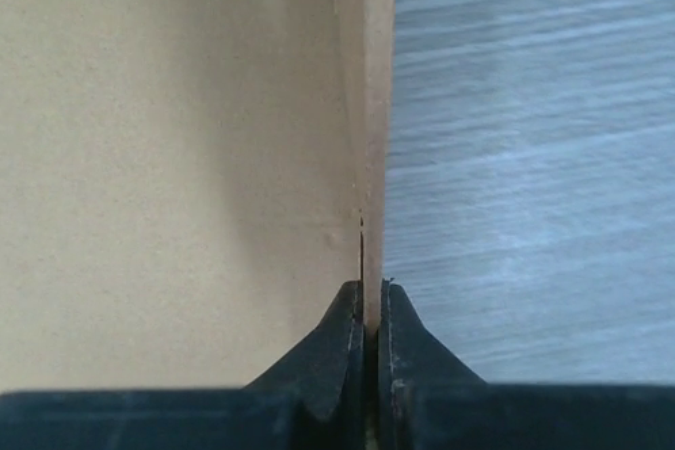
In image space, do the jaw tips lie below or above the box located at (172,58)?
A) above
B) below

B

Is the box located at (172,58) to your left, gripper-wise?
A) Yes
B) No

A

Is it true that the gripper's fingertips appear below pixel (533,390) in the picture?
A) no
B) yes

A

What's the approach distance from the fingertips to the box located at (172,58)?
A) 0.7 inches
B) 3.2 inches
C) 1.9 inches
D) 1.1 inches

C

